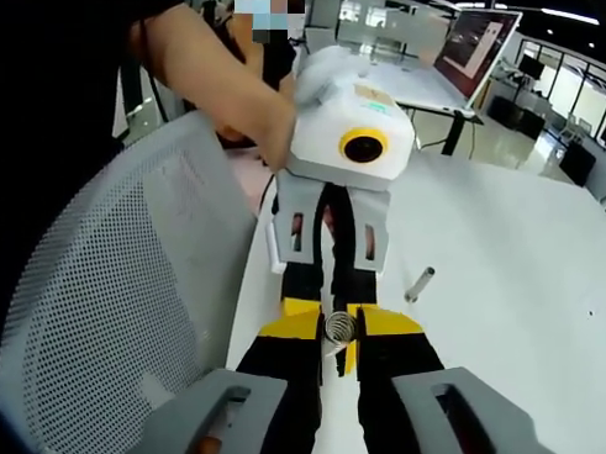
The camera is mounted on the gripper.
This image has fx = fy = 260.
**At what distance from the camera does the spot at column 209, row 230 appear (inches)? A rough figure will do. Format: JSON**
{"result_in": 11}

**depth from camera for the spot at column 536, row 289
(Unit: inches) A rough figure will do. Format: JSON**
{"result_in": 12}

**How far off is the spot at column 547, row 123 from whoever took this picture (inches)? A rough figure will do. Format: JSON**
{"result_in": 118}

**How far is the spot at column 536, row 289 to the spot at column 338, row 322 (inches)? A rough figure will do. Format: JSON**
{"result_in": 16}

